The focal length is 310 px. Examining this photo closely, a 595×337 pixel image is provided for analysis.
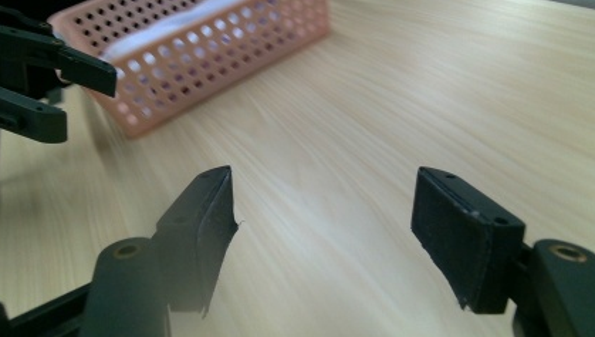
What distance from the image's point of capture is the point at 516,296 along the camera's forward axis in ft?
0.226

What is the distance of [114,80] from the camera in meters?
0.221

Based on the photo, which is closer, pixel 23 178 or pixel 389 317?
pixel 389 317

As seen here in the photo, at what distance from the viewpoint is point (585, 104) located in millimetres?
240

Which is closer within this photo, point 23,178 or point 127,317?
point 127,317

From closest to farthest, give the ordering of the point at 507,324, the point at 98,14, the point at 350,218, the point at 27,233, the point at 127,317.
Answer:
the point at 127,317, the point at 507,324, the point at 350,218, the point at 27,233, the point at 98,14

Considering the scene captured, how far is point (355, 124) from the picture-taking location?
0.895ft

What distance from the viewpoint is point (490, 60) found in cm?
29.5

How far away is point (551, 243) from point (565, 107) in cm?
24.4

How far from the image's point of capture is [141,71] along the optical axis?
28.5 cm

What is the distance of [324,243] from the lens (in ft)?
0.675

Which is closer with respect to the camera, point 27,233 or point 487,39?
point 27,233

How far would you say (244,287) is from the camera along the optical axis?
196mm

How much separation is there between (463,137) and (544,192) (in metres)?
0.066

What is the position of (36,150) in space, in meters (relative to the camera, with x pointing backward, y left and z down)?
(-0.343, 0.295, -0.021)

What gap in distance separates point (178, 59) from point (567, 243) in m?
0.315

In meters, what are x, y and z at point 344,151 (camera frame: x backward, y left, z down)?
(-0.256, -0.039, -0.014)

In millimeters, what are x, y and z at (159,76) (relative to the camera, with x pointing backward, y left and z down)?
(-298, 134, -90)

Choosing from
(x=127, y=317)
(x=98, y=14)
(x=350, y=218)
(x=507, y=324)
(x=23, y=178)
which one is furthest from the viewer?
(x=98, y=14)

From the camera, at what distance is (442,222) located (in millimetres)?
85

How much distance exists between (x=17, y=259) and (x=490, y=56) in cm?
45.7

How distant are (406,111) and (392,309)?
0.168 metres
